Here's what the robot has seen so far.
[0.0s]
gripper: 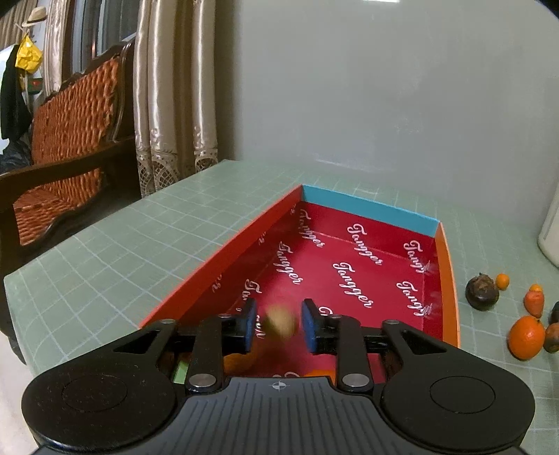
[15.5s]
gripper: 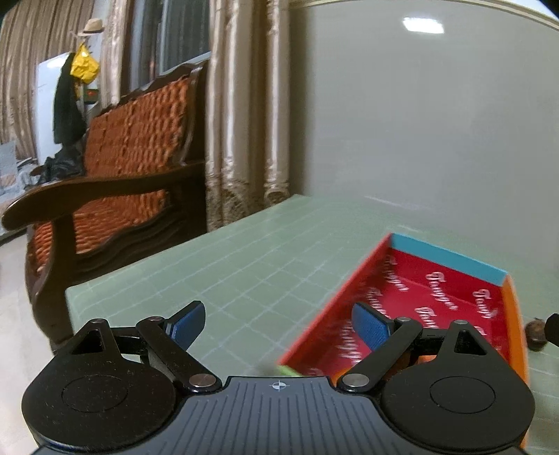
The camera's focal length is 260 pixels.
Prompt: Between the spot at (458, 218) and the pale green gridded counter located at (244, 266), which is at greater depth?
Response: It would be the spot at (458, 218).

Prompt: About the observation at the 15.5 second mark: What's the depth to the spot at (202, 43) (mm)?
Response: 990 millimetres from the camera.

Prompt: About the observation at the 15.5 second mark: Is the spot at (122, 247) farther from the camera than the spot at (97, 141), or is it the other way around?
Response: It would be the spot at (97, 141).

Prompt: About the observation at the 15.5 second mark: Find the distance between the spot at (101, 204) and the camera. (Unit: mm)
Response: About 1081 millimetres from the camera.

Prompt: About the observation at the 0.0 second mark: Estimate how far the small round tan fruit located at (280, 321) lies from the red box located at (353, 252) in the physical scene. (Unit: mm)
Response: Roughly 126 millimetres in a straight line.

